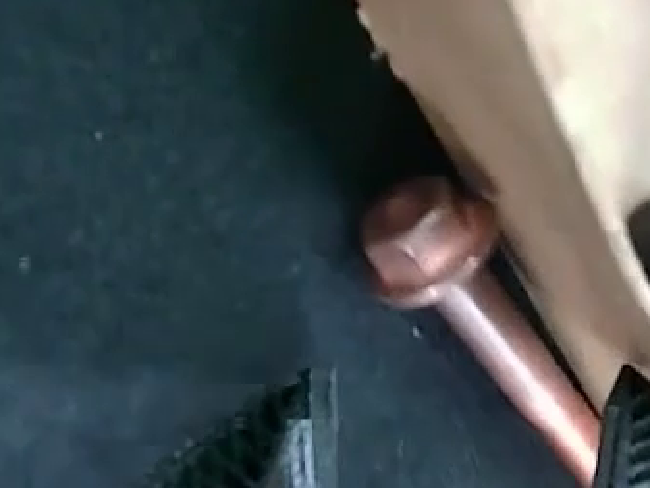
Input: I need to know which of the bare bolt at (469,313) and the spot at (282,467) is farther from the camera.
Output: The bare bolt at (469,313).
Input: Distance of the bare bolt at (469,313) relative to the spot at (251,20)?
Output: 5.6 cm.
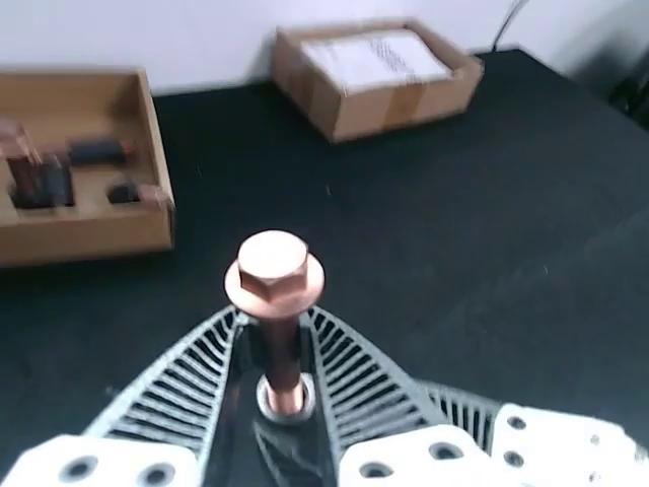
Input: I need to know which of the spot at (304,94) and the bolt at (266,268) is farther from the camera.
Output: The spot at (304,94).
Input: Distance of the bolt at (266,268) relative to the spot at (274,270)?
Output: 0.2 cm.
